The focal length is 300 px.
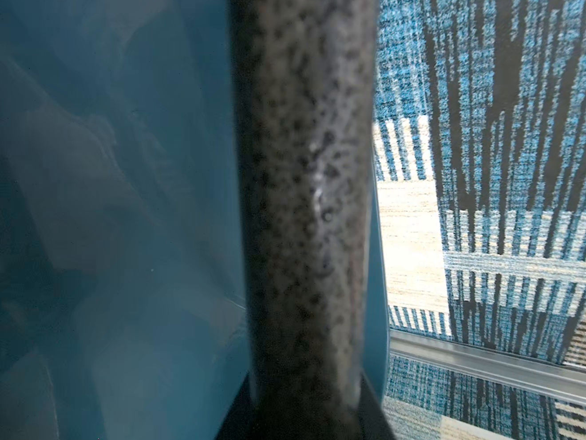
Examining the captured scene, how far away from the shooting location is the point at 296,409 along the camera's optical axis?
2.32 inches

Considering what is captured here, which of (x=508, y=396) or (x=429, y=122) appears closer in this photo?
(x=429, y=122)

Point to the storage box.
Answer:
[82,174]

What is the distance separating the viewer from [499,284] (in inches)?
14.07

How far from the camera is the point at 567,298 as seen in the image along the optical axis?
1.077ft

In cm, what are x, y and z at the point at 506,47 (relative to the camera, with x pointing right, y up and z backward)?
(14.3, 10.8, -18.4)

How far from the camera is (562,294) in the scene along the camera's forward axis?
12.85 inches

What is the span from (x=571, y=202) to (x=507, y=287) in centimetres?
14.5

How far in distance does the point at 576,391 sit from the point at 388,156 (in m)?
0.44

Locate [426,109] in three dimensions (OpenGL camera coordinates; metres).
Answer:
(0.110, 0.086, -0.235)

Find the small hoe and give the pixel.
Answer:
[302, 174]

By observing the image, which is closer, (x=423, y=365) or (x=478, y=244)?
(x=478, y=244)

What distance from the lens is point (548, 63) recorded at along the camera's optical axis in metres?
0.18

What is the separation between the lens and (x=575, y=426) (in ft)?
1.32

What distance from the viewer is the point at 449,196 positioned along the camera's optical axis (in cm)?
29.0

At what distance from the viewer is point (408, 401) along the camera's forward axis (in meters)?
0.50

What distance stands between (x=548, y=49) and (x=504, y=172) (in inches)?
3.91

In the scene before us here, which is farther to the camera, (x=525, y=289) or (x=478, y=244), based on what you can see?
(x=525, y=289)

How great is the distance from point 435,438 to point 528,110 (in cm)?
46.4
